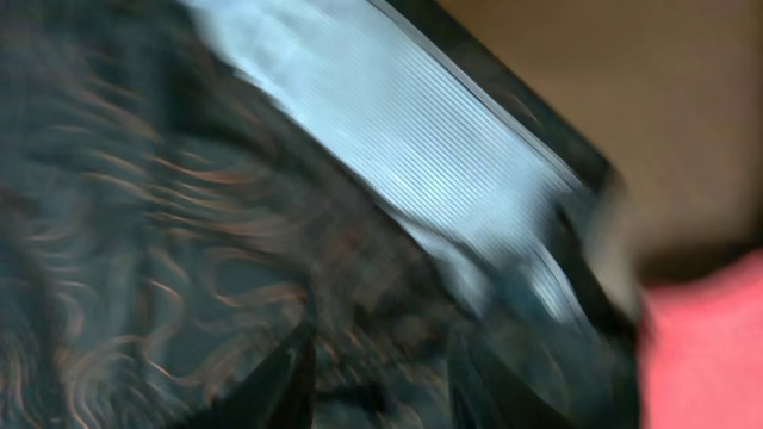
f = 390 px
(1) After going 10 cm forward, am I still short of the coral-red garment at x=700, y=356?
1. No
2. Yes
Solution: 1.
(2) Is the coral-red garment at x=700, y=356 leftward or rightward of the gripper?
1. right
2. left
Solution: 1.
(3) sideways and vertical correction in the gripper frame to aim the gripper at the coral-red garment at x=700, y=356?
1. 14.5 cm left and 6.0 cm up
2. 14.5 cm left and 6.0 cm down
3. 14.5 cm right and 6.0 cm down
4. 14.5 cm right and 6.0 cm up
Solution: 3.
